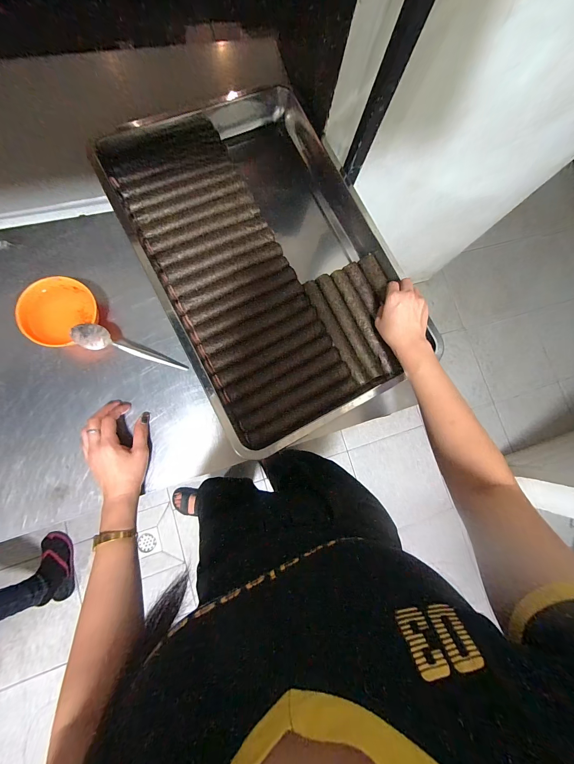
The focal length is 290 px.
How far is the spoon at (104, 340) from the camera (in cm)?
44.8
